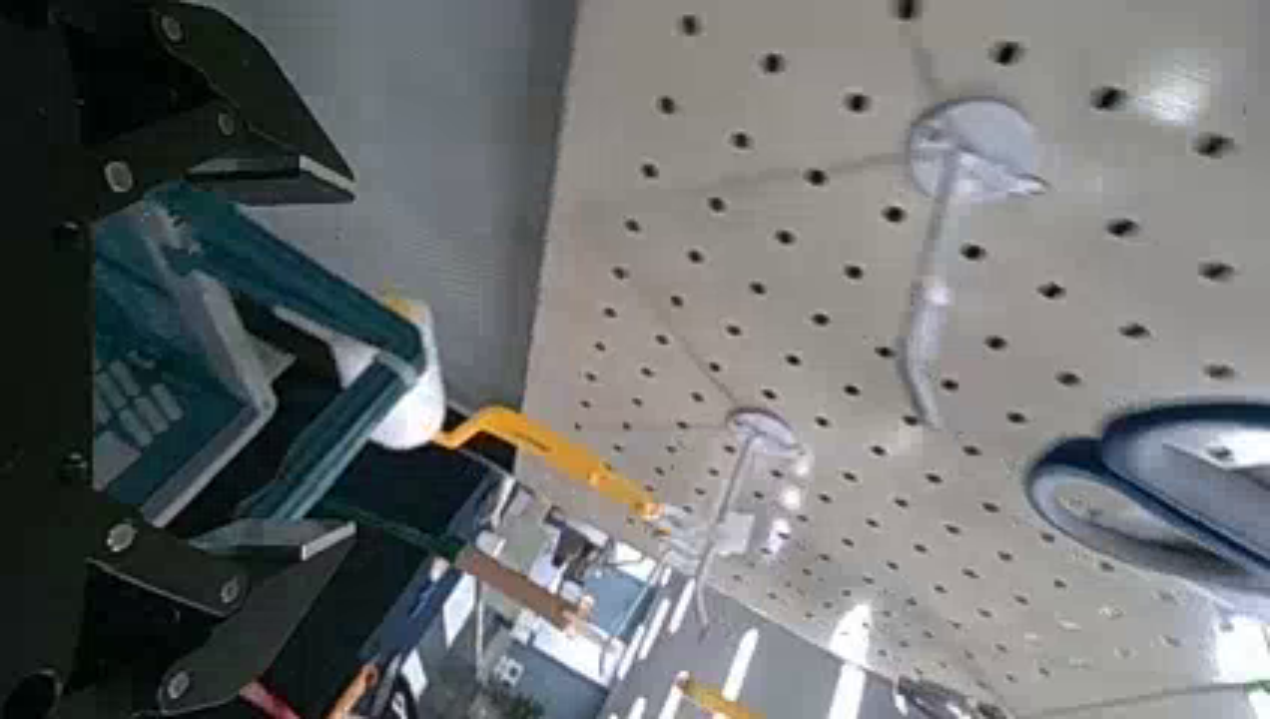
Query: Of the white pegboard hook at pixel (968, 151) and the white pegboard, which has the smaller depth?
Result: The white pegboard hook.
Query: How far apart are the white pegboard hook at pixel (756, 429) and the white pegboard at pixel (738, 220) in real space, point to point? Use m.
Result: 0.123m.
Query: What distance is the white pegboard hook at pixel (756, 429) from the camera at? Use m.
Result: 0.332m.
